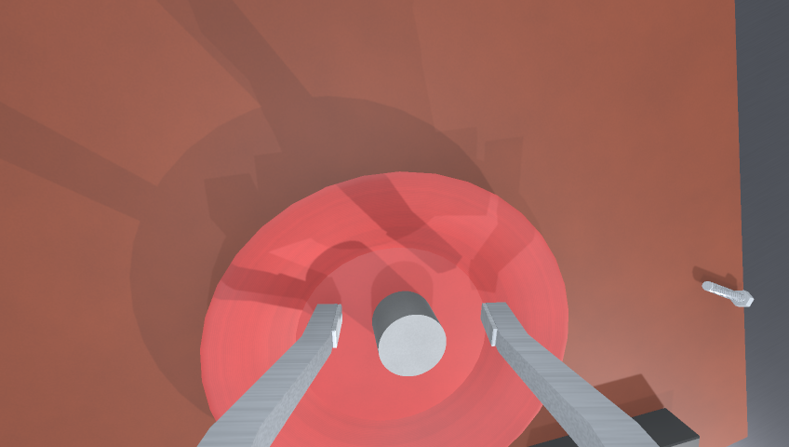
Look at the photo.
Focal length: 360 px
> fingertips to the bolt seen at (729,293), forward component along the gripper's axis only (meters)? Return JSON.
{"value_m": 0.037}
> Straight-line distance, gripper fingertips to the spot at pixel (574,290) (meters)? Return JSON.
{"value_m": 0.099}
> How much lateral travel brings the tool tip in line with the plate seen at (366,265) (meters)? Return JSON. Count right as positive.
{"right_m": -0.022}
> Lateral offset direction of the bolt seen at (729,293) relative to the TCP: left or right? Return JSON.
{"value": "right"}
